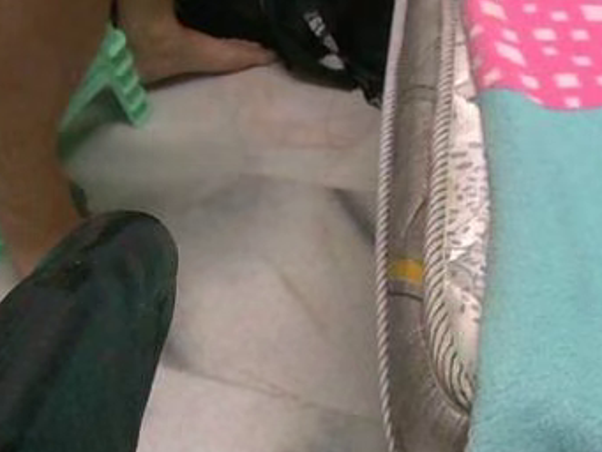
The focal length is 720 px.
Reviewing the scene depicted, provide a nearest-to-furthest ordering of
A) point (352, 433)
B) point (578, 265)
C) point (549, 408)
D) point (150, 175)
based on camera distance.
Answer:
point (549, 408) → point (578, 265) → point (352, 433) → point (150, 175)

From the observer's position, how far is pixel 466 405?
0.850 feet

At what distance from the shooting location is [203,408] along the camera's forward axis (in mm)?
743

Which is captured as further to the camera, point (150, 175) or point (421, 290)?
point (150, 175)

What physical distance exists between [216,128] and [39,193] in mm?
341

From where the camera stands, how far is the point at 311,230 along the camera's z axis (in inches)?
34.65

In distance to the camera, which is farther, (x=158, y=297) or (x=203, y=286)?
(x=203, y=286)

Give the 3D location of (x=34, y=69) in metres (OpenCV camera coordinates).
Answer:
(-0.216, -0.127, 0.598)

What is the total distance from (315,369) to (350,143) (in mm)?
351

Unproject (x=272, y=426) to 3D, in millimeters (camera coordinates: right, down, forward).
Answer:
(-27, 200, 719)

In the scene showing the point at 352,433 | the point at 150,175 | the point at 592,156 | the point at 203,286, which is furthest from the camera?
the point at 150,175

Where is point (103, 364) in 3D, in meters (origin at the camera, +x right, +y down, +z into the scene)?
(-0.020, 0.014, 0.076)

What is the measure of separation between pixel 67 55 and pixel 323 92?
20.38 inches

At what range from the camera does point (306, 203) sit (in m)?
0.91

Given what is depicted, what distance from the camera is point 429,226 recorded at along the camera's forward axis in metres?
0.33

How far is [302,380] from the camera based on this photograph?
0.75 m

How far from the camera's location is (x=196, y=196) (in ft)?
3.07

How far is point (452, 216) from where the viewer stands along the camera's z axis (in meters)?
0.33

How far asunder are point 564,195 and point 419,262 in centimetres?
7.2

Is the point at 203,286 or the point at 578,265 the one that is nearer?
the point at 578,265

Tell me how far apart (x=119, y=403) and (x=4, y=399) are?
2.0 cm

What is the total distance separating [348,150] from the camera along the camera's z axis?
0.97 m

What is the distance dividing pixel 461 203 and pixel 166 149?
0.73m
